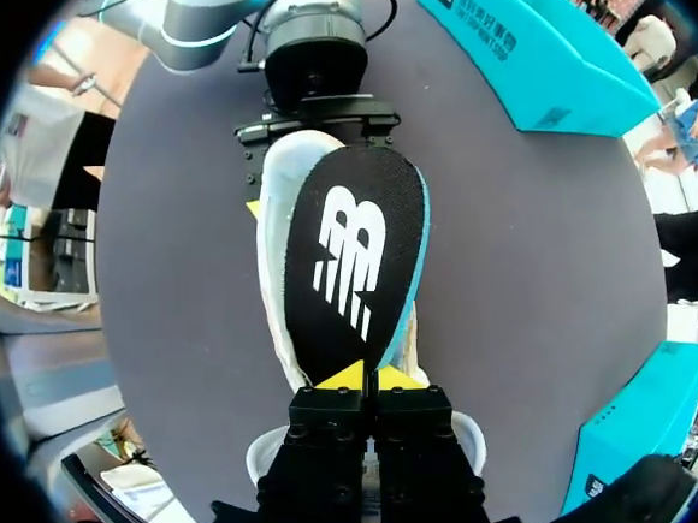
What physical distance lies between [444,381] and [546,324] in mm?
130

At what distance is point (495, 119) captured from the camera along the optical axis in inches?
9.22

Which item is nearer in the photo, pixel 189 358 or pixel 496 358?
pixel 496 358

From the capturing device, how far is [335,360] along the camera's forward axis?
0.116 meters

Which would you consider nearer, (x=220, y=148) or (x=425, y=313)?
(x=425, y=313)

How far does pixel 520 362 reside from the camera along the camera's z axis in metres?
0.202

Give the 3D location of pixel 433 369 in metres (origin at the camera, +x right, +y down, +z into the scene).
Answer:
(0.077, 0.100, 0.210)

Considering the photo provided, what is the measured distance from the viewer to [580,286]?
20.4cm

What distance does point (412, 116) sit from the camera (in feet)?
0.788

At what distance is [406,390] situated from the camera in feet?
0.273

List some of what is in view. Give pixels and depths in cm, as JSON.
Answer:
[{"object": "insole", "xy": [355, 262], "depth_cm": 10.7}, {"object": "shoe", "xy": [274, 232], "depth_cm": 14.4}]

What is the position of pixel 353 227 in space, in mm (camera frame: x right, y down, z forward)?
(2, -14, 107)

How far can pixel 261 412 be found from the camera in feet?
0.707

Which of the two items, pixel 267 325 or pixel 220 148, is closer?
pixel 267 325

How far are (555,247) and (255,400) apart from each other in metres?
0.361

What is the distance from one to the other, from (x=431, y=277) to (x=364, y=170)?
0.480 ft

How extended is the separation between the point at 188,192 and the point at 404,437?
0.310 m

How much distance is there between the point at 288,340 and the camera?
0.130 meters
